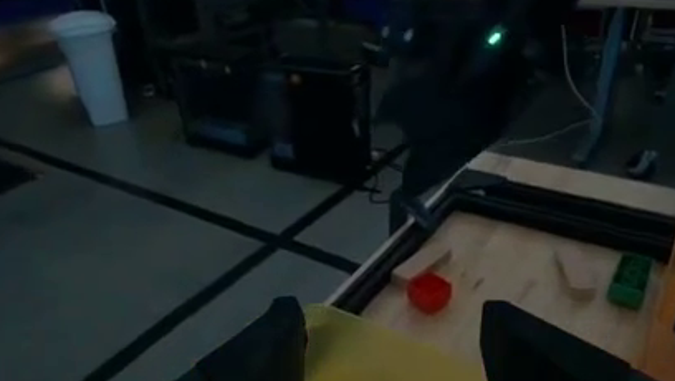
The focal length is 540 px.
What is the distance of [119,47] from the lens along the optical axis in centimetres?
372.8

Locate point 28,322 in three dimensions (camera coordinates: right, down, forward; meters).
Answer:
(-1.068, 0.456, 1.841)

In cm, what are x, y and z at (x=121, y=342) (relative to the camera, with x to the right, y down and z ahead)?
(-70.2, 49.3, 172.2)

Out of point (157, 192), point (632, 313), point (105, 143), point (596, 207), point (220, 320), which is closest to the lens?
point (632, 313)

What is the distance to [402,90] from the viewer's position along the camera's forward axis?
1.100ft

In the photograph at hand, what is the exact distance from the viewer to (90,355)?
1.677 meters

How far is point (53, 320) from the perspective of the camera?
1841mm

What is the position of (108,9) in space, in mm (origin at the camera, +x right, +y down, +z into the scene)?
(-1510, -1190, 3668)

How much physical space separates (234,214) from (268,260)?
16.72 inches

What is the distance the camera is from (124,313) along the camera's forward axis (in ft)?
6.048

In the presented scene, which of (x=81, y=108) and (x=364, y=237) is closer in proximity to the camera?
(x=364, y=237)

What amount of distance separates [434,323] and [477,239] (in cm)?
15.9

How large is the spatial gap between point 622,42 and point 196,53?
2163mm

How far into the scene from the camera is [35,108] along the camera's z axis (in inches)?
153.37

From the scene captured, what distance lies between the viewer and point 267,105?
2.663 meters

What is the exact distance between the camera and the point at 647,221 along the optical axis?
2.007 feet

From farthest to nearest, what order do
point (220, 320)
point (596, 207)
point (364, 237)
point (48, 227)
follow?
point (48, 227)
point (364, 237)
point (220, 320)
point (596, 207)

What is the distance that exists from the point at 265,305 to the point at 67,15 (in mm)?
2484

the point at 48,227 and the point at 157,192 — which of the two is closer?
the point at 48,227

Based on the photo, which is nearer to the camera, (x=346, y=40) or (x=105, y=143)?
(x=105, y=143)

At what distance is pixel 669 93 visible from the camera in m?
2.483

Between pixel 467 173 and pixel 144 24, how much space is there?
339.4 centimetres

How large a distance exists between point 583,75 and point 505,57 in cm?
311.9
